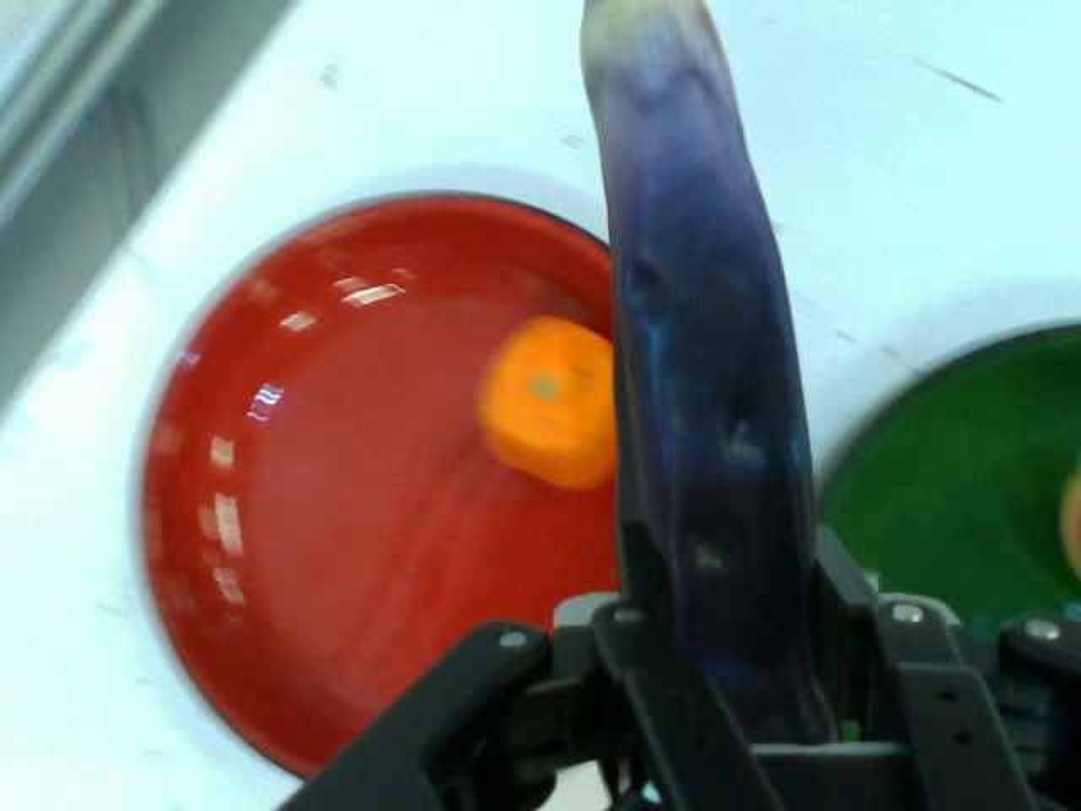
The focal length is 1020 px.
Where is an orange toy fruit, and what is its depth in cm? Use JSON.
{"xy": [546, 392], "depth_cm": 38.7}
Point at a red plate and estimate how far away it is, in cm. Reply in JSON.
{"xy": [335, 524], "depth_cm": 44.4}
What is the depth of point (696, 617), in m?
0.158
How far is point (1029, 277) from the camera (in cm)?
41.5
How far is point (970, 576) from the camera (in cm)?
38.6
